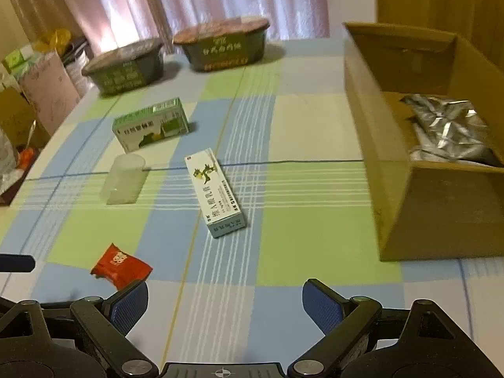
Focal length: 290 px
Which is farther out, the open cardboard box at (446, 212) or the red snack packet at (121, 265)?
The red snack packet lies farther out.

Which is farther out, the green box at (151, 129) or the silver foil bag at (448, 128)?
The green box lies farther out.

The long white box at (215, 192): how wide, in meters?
Around 0.040 m across.

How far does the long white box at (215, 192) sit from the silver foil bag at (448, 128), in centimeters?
roughly 31.6 cm

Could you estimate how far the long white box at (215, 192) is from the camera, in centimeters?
Around 33.4 cm.

